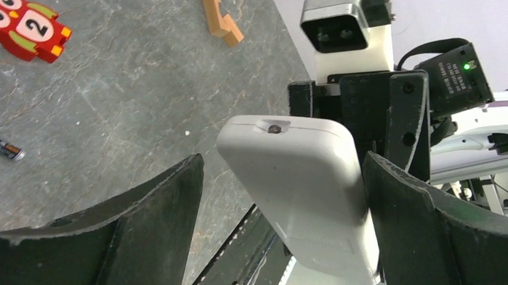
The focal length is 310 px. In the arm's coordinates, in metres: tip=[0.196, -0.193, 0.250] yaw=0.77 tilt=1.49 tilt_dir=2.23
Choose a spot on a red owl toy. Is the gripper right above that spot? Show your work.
Red owl toy: pixel (14, 21)
Spot straight below the gripper: (63, 229)
Gap right in the image ≈ -0.104 m
Gap up in the image ≈ 0.155 m
Image right, in the arm's axes = (cos(yaw), sin(yaw)) = (cos(0.77), sin(0.77)) = (0.718, 0.696)
Image up, in the arm's axes = (-sin(yaw), cos(yaw)) = (-0.696, 0.718)
Move = gap right × image right + gap up × image up = -0.104 × (0.718, 0.696) + 0.155 × (-0.696, 0.718) = (-0.183, 0.039) m
Goal = tip + move = (0.196, -0.193) + (-0.183, 0.039) = (0.013, -0.154) m
Length of the move = √((-0.183)² + 0.039²) = 0.187 m
Lined up (within 0.02 m)? 0.187 ≥ 0.02, so no
